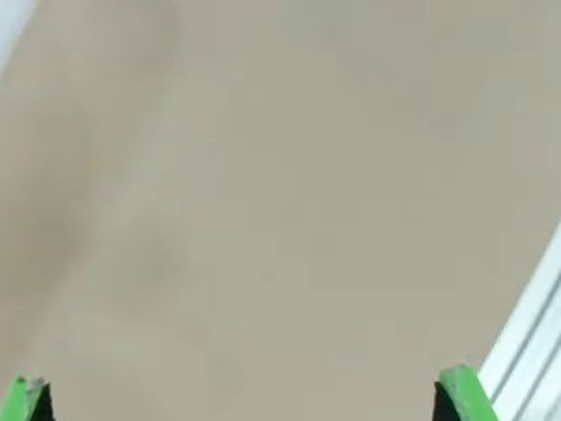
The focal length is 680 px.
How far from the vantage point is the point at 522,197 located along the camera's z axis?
1.450 ft

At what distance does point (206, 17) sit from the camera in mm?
445

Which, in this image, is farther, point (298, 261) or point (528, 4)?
point (528, 4)

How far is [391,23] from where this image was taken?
0.452 m

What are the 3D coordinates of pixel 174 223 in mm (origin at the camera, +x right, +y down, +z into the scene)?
(-67, 8, 427)

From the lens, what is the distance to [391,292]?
0.429 meters

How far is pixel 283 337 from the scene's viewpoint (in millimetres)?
421

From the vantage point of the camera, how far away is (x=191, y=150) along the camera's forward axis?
17.05 inches

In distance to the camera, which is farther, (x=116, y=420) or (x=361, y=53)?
(x=361, y=53)

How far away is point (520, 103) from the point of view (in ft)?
1.477

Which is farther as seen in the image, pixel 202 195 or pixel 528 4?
pixel 528 4

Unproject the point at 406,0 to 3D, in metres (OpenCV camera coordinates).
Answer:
(0.089, -0.146, 0.455)

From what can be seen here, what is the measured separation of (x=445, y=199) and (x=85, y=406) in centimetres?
27.0

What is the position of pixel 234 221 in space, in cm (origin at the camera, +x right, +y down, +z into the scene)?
(-2.9, 0.7, 42.9)

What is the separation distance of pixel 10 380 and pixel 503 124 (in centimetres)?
37.2

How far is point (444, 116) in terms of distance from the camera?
44.6 centimetres

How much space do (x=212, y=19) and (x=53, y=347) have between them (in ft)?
0.789

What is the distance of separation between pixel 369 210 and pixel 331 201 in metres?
0.025

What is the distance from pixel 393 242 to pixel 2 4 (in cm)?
28.5

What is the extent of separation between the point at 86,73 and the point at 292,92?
0.138 meters

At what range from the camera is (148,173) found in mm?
430
